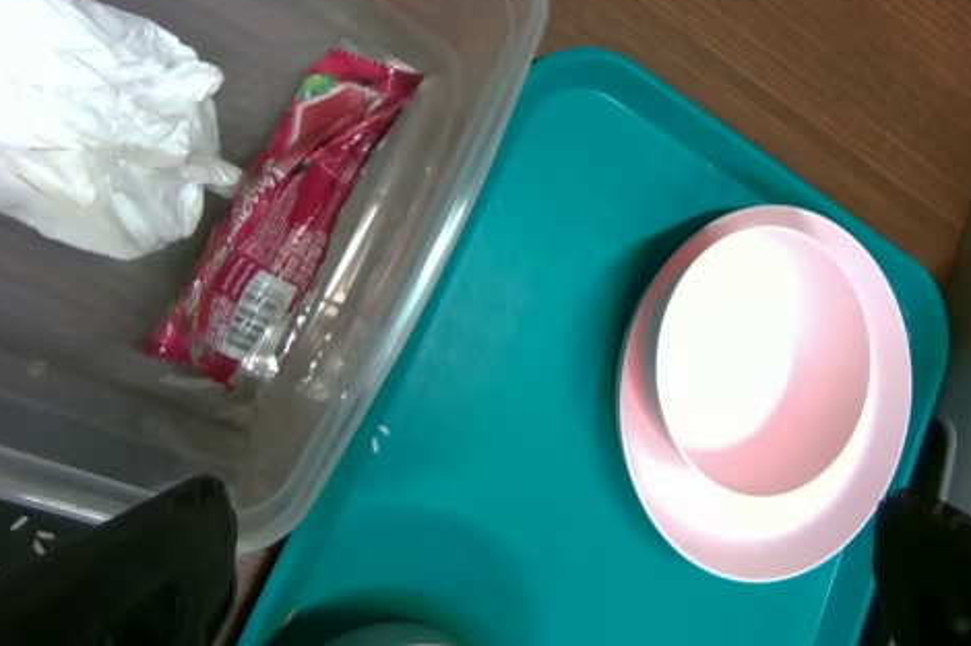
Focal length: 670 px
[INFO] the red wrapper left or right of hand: left
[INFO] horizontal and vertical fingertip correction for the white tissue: 158 mm left / 29 mm up
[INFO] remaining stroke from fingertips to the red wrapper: 158 mm
